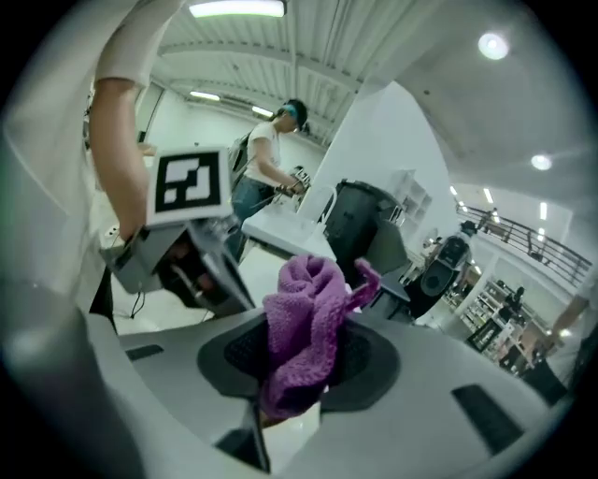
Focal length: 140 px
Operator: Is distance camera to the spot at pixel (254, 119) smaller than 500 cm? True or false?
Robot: True
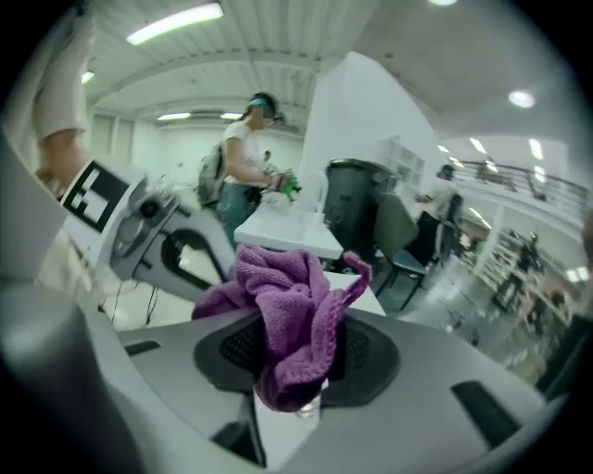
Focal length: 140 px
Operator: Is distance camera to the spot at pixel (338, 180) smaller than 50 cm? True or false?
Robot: False
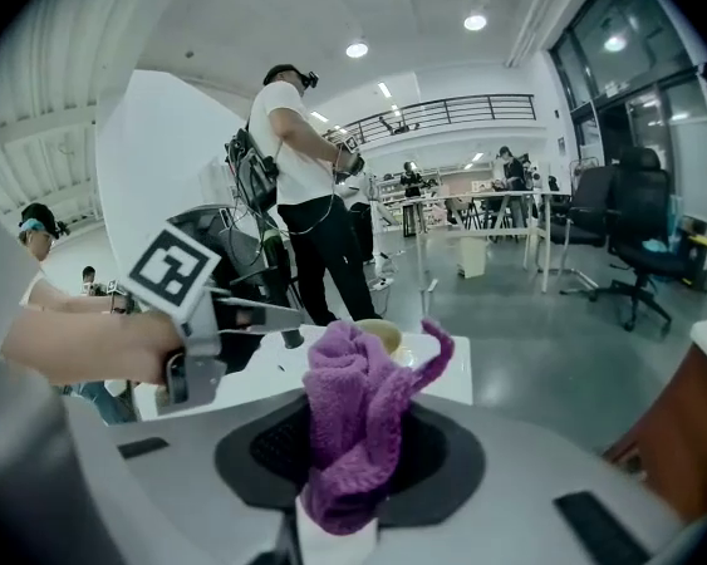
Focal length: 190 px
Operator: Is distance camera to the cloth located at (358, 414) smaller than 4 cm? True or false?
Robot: False
